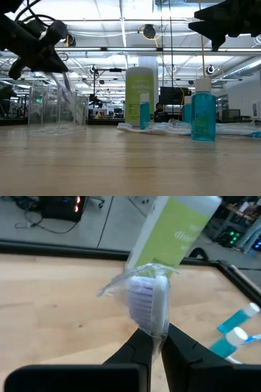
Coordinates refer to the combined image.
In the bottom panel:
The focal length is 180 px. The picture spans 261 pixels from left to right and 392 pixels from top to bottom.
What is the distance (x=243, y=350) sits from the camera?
37.7 centimetres

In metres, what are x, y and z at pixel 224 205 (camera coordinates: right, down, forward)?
(2.254, -2.111, 4.099)

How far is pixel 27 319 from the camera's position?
24.7 cm

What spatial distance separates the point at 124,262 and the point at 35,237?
1.756 m

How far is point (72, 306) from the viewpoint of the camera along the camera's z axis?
11.49 inches

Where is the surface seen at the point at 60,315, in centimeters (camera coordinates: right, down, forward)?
(-10.6, 3.3, 27.2)

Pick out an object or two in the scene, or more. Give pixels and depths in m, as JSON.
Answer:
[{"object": "wrapped toothbrush", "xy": [149, 303], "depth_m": 0.089}]

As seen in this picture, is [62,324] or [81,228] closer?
[62,324]

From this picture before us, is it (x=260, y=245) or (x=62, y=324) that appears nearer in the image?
(x=62, y=324)

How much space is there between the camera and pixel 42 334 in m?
0.241

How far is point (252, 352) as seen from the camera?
0.386 metres

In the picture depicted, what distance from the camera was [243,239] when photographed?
14.293 ft

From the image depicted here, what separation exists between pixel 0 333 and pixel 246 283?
28.99 inches

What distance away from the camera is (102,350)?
0.256 metres

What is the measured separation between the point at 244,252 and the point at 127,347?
18.997ft

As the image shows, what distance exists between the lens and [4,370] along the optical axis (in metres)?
0.196

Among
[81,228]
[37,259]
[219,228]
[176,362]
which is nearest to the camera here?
[176,362]

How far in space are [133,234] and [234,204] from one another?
3.002m
